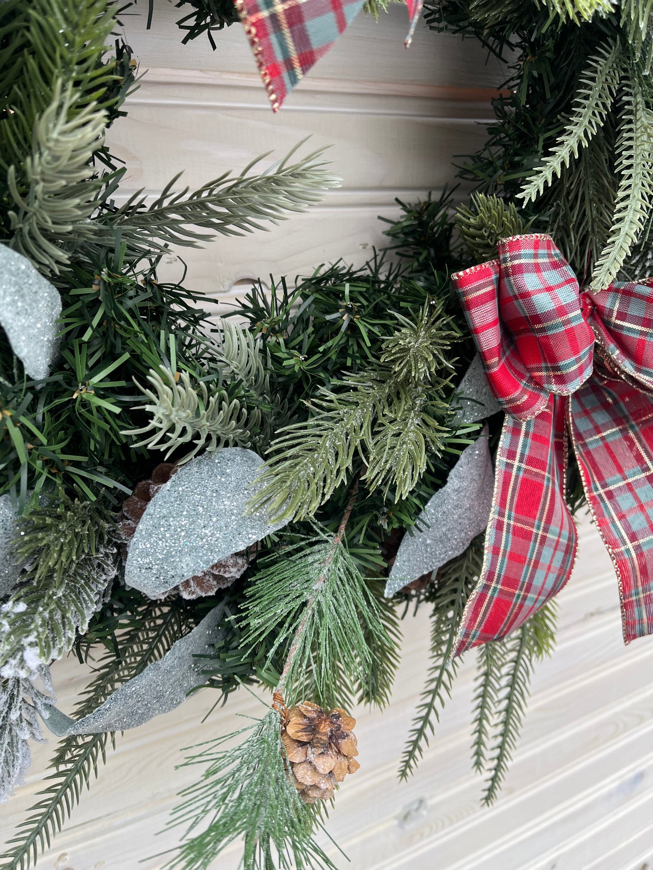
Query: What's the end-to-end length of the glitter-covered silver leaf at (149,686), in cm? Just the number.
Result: 8.2
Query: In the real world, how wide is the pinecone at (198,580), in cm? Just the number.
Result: 5.6
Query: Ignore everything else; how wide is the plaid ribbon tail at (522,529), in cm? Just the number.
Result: 4.3
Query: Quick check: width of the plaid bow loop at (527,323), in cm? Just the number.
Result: 4.9
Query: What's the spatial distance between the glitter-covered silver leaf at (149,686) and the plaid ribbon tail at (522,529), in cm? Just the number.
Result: 18.4
